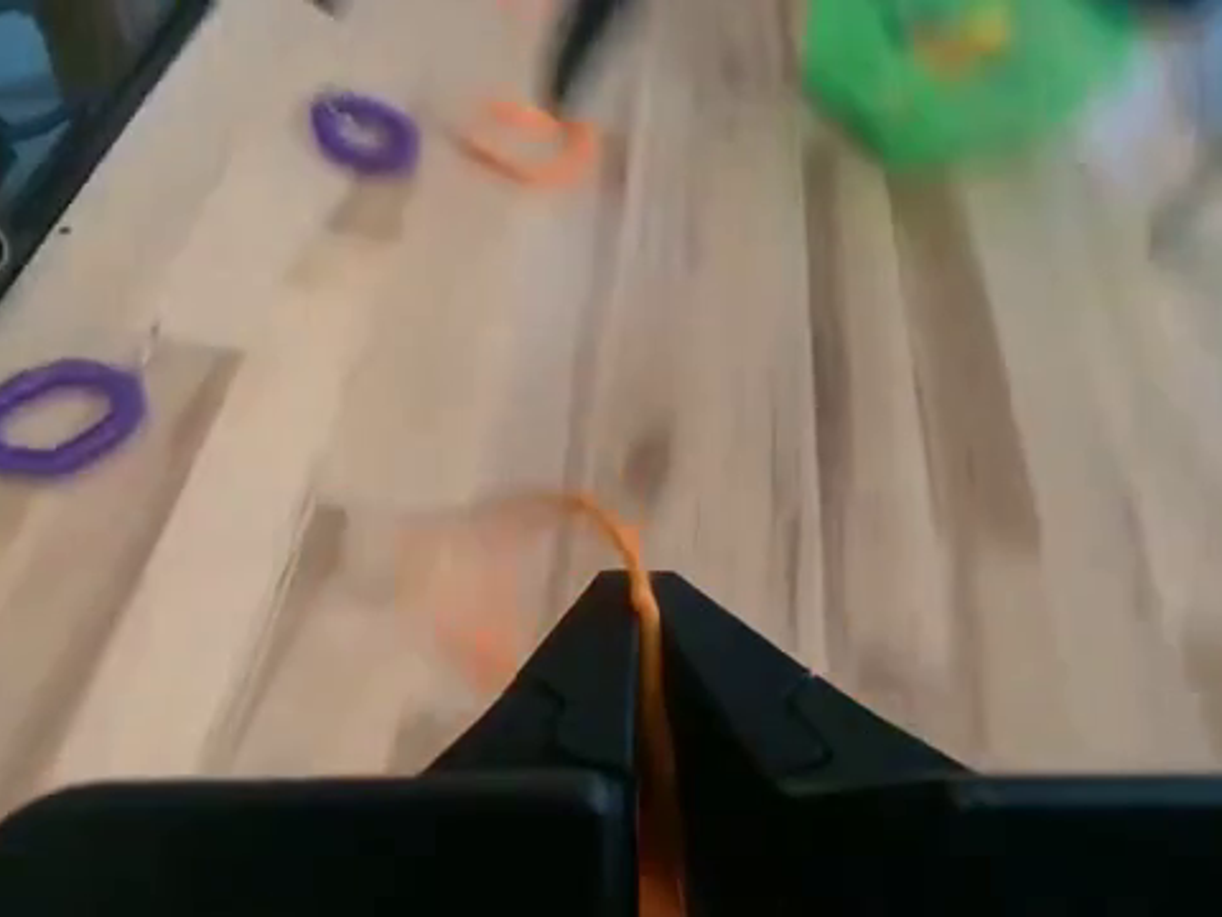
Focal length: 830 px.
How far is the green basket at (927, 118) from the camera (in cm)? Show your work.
True span ≈ 14.9 cm
Edges: (805, 84), (1098, 84)
Apparent span = 1098 − 805 = 293 px
Depth = focal length × true span / apparent span = 830 × 14.9 / 293 = 42.2 cm
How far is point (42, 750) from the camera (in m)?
0.224
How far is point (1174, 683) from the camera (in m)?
0.282
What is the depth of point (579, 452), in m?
0.303
